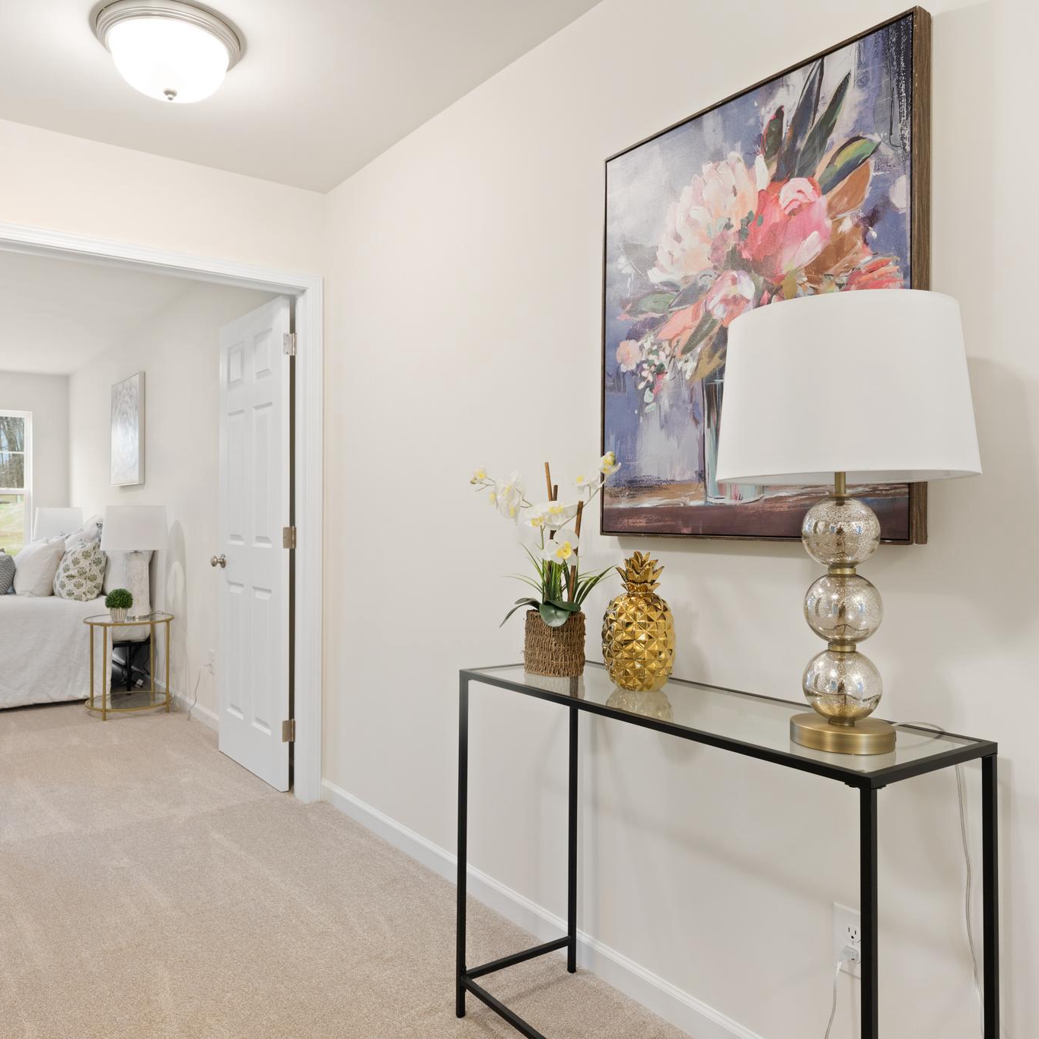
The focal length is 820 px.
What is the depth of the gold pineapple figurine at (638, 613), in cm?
169.1
